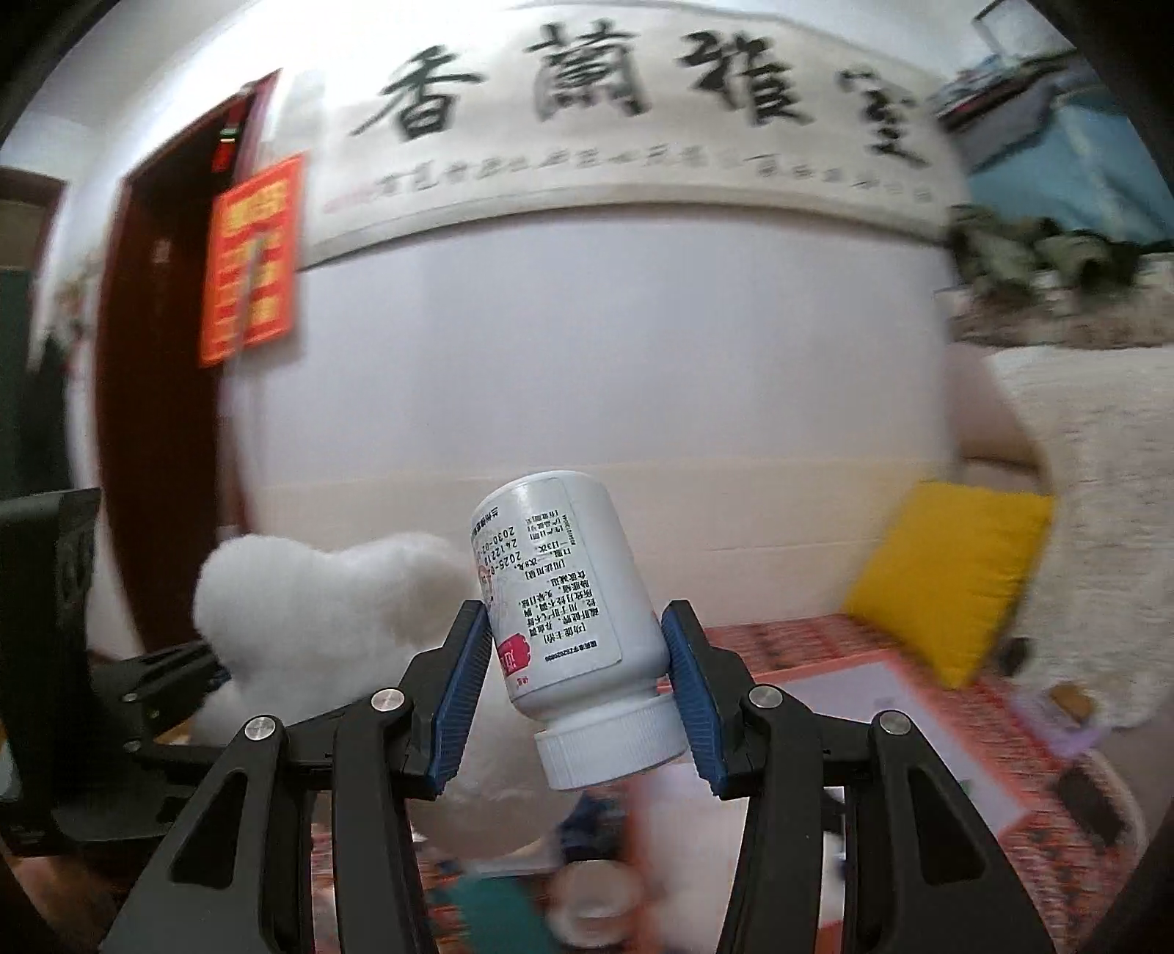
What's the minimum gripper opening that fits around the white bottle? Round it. About 4 centimetres, judging by the image.
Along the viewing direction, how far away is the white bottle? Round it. I'd estimate 10 centimetres.
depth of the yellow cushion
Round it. Estimated at 64 centimetres.
